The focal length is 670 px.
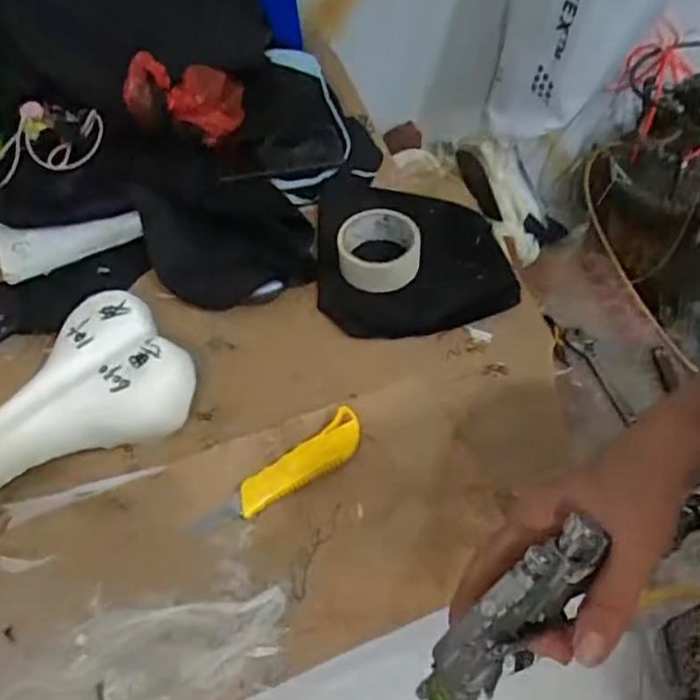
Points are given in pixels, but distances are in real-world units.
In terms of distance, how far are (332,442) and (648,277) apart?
1259mm

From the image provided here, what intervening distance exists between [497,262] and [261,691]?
49.0cm

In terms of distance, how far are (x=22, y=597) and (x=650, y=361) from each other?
138.1 cm

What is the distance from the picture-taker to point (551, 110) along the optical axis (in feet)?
4.075

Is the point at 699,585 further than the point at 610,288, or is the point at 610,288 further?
the point at 610,288

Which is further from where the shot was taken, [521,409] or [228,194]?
[228,194]

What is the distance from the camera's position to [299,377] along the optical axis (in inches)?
27.01

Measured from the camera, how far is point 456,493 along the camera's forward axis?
60.6 cm

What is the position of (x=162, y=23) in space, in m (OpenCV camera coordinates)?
(-0.299, -0.520, 1.062)

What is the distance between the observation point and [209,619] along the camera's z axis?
55.8cm

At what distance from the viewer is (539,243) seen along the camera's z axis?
1397 millimetres

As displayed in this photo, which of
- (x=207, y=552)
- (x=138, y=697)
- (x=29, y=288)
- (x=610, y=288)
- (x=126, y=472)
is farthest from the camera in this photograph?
(x=610, y=288)

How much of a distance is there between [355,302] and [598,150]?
1014 millimetres

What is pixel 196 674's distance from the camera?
53.6 centimetres

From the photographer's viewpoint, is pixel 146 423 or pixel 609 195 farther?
pixel 609 195

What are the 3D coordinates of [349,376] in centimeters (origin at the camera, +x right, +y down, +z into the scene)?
(-0.1, 2.7, 68.6)

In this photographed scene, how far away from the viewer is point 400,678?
0.527 metres

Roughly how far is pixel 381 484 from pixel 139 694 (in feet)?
0.834

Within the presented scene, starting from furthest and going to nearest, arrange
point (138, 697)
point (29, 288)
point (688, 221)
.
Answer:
point (688, 221), point (29, 288), point (138, 697)

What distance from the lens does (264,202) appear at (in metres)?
0.788

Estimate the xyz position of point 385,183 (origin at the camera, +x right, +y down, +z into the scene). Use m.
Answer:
(0.046, -0.213, 0.851)

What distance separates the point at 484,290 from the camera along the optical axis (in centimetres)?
72.5

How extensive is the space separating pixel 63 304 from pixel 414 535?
0.453 m
